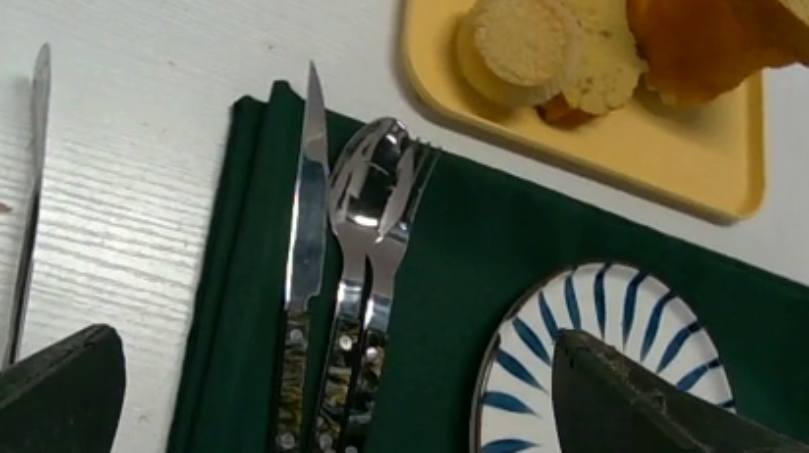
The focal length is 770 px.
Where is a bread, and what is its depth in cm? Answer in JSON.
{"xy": [519, 40], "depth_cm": 41.0}
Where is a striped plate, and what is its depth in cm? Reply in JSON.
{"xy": [615, 301], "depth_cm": 45.2}
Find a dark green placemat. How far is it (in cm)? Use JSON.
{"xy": [491, 232], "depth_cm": 41.5}
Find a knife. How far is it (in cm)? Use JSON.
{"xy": [305, 265], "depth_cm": 35.6}
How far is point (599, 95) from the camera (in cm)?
45.9
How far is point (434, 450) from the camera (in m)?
0.381
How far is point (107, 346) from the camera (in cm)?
14.0
